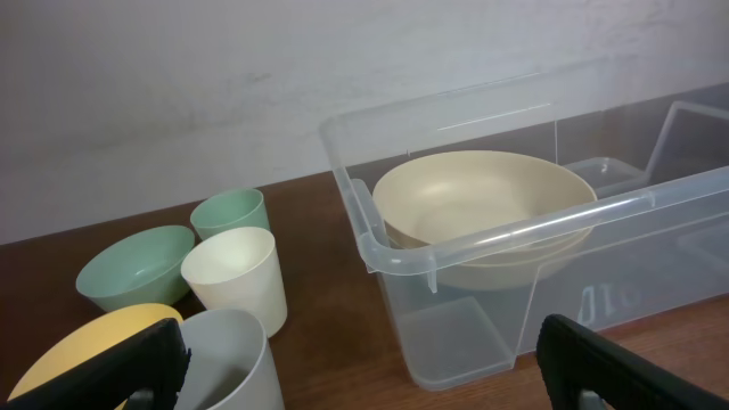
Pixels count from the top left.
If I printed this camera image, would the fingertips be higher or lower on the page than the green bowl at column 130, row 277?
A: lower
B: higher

A

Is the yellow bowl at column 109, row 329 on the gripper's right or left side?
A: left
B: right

A

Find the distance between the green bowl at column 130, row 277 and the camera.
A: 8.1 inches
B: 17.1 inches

B

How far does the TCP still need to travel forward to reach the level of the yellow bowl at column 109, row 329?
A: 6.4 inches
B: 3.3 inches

A

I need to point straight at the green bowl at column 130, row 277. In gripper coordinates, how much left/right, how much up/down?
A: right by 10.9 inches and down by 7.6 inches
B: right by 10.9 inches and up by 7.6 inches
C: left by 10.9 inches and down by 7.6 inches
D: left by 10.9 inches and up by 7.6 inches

C

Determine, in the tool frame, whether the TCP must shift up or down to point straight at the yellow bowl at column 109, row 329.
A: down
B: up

A

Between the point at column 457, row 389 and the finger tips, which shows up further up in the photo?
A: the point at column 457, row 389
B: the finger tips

B

